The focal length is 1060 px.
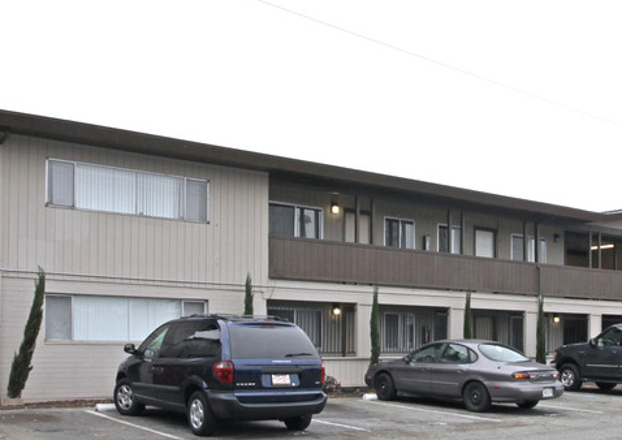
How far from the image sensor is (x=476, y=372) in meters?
21.0

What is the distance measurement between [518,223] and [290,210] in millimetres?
10157

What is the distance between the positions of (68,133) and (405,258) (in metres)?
10.5

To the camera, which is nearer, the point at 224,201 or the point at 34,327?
the point at 34,327

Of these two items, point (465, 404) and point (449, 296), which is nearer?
point (465, 404)

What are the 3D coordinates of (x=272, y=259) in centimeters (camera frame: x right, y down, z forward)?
(-86, 90, 2458)

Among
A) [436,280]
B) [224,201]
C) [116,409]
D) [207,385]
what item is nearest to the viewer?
[207,385]

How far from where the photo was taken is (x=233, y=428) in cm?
1703

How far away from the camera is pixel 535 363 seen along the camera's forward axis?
2143cm

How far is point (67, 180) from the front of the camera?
21.1 meters

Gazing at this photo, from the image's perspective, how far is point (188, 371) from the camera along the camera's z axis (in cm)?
1631

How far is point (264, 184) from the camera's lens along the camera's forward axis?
24.5 meters

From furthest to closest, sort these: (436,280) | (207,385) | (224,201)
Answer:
(436,280) > (224,201) > (207,385)

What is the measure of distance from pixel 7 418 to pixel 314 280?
9.15 m

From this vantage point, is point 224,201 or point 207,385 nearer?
point 207,385

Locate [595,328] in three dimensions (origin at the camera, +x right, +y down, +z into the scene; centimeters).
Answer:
(953, 366, 3517)

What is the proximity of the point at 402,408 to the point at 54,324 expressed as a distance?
22.9ft

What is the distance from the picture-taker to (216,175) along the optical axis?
2346 centimetres

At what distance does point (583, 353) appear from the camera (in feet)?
89.9

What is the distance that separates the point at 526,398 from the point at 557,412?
1249 millimetres

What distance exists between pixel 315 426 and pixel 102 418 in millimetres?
3510

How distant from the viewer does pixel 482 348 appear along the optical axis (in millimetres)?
21555

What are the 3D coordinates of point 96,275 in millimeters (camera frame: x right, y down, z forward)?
(-4159, 1065, 21342)
